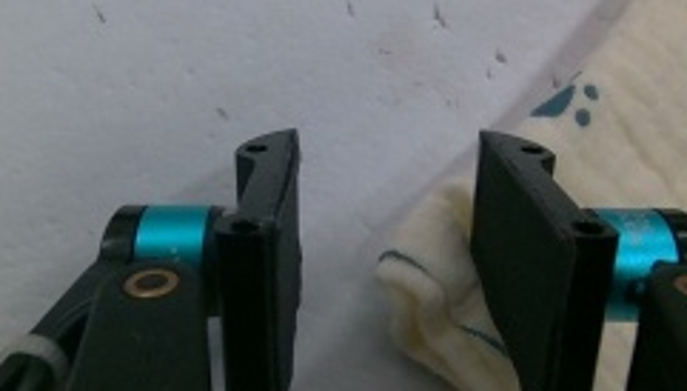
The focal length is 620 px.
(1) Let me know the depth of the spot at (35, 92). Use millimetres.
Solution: 112 mm.
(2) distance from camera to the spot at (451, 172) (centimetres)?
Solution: 12.6 cm.
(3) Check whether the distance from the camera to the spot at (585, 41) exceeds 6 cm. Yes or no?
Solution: Yes.
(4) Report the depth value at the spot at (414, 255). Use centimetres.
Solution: 9.6 cm.
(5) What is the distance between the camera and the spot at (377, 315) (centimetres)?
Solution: 11.2 cm.
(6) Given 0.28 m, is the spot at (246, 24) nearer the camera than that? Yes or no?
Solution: Yes.
